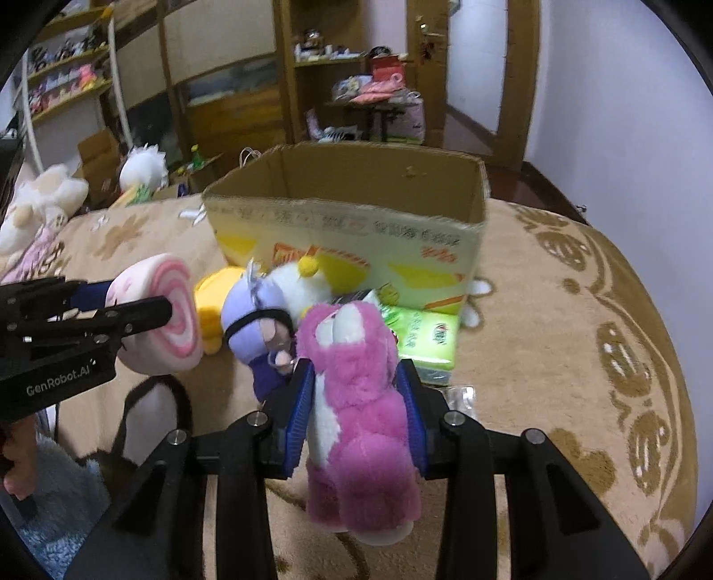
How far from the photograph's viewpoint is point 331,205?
0.572 feet

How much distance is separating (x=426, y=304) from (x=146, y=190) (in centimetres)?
103.4

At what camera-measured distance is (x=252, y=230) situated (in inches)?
8.69

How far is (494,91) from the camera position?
1328mm

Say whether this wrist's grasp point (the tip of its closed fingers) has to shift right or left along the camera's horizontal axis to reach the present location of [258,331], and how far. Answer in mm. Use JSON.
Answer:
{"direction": "left", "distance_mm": 59}

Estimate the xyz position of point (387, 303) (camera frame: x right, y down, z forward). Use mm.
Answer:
(27, 6, 228)

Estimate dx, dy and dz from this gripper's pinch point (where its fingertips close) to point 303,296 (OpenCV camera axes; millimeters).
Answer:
(-40, -37, 75)

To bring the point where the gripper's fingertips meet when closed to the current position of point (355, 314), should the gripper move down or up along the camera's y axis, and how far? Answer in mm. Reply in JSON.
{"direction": "up", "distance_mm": 30}

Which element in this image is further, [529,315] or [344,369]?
[529,315]

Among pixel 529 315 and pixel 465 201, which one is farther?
pixel 465 201

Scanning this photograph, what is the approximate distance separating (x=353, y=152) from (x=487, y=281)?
203 mm

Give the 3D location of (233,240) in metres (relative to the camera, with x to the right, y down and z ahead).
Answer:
(-0.116, -0.053, 0.240)

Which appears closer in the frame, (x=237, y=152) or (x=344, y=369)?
(x=344, y=369)

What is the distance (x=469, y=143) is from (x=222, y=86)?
1.685 metres

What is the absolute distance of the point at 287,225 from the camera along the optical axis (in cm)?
20.3

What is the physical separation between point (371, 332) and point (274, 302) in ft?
0.302

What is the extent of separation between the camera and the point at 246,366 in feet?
0.717

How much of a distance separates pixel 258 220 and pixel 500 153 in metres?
2.079

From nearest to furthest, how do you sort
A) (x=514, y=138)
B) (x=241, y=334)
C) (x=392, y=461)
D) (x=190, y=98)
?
(x=392, y=461) → (x=241, y=334) → (x=190, y=98) → (x=514, y=138)

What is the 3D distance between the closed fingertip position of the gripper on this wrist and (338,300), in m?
0.096

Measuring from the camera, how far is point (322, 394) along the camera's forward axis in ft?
0.317

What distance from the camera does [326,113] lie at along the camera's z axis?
1253mm

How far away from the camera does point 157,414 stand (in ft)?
0.596

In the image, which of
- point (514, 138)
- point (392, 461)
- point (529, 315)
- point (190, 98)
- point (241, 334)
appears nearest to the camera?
point (392, 461)

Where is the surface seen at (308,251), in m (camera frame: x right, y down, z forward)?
(-0.038, -0.036, 0.217)

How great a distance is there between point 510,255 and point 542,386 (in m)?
0.169

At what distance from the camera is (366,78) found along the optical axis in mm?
965
